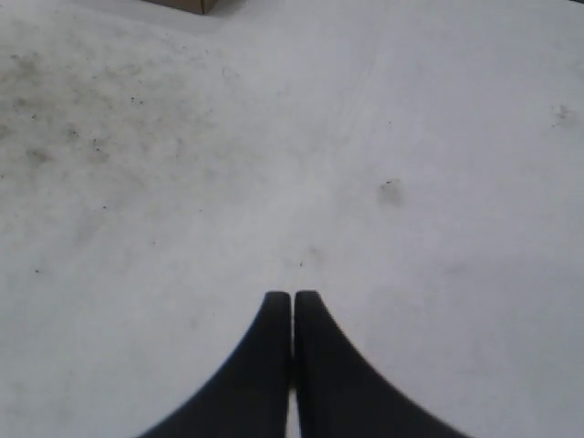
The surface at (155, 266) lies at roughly 22.7 cm from the camera.
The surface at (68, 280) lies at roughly 22.0 cm from the camera.
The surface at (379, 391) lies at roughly 7.2 cm from the camera.
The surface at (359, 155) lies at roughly 28.2 cm from the camera.
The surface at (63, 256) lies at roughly 22.8 cm from the camera.
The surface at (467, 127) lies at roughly 30.4 cm from the camera.
